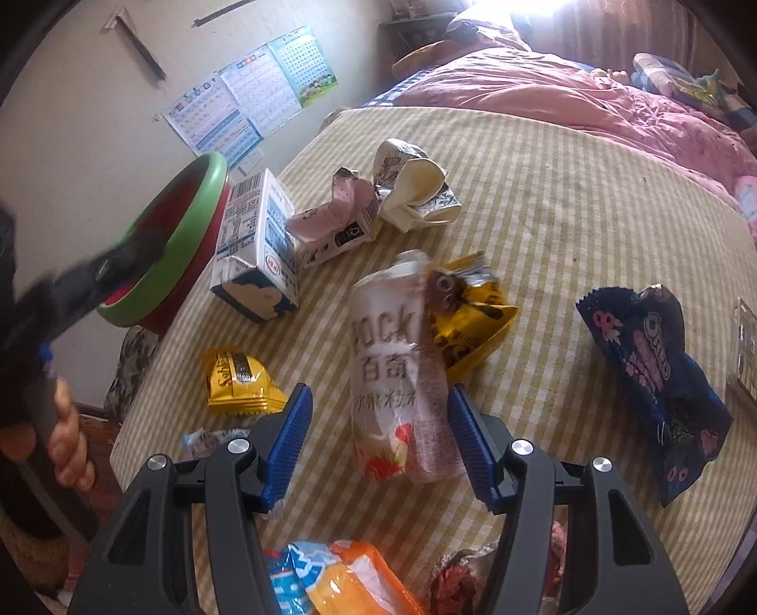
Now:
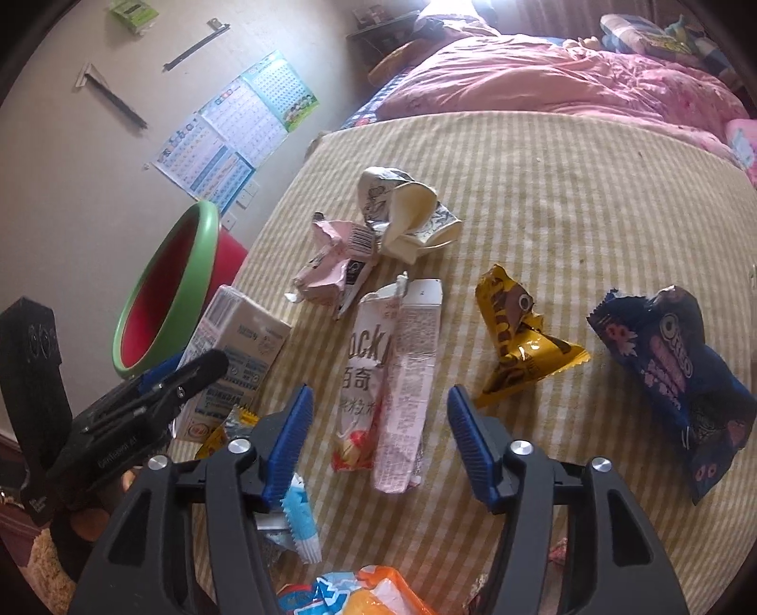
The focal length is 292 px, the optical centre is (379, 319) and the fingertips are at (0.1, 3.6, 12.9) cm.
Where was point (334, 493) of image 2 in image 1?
[318, 457]
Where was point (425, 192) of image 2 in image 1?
[435, 171]
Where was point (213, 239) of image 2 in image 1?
[217, 189]
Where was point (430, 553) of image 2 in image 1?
[396, 523]
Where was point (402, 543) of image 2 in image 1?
[369, 510]
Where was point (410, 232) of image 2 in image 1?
[412, 204]
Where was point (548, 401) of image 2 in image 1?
[529, 381]
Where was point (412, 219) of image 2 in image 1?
[416, 193]
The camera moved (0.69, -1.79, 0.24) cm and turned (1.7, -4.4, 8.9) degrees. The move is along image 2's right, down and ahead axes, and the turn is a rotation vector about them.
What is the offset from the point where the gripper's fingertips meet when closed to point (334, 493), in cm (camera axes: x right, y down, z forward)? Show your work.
In image 1: (318, 457)
Lens distortion: too large to triangulate
Depth ~ 14.5 cm
Right of the camera ~ -2.6 cm
Down from the camera ~ 10.0 cm
Offset = (right, down, depth) - fingertips = (-2.6, 10.0, 14.5) - (0.1, 3.6, 12.9) = (-2.7, 6.4, 1.6) cm
Between the fingers? no
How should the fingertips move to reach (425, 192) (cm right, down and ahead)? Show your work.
In image 1: (435, 171)
Lens distortion: too large to triangulate
Depth ~ 15.3 cm
Right of the camera ~ 2.6 cm
Down from the camera ~ -7.2 cm
Offset = (right, down, depth) - fingertips = (2.6, -7.2, 15.3) - (0.1, 3.6, 12.9) = (2.5, -10.8, 2.4) cm
Between the fingers? no
